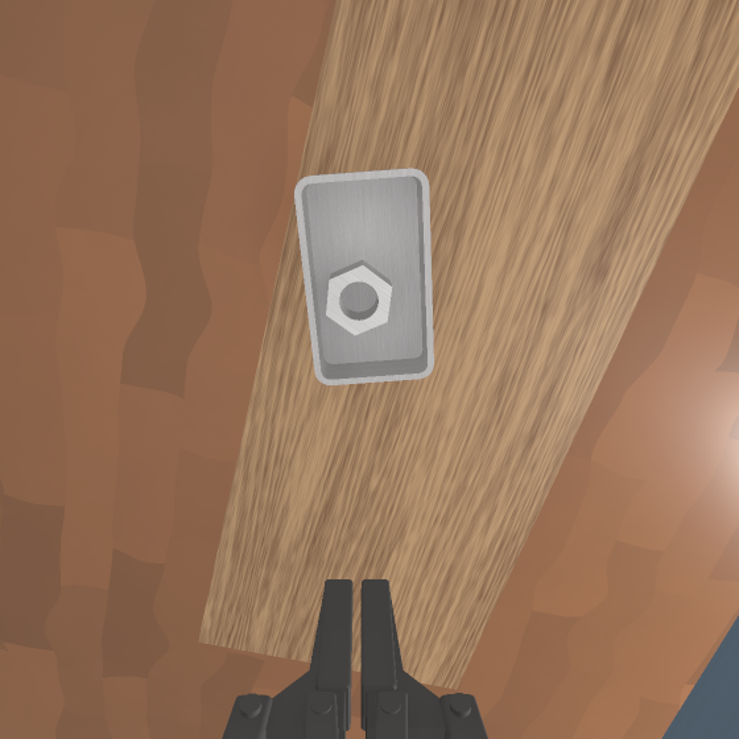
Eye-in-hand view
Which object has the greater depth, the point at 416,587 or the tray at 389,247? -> the point at 416,587
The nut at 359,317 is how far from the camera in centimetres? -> 33.2 cm
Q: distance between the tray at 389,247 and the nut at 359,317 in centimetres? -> 4.8 cm
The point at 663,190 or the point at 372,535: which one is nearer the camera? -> the point at 663,190
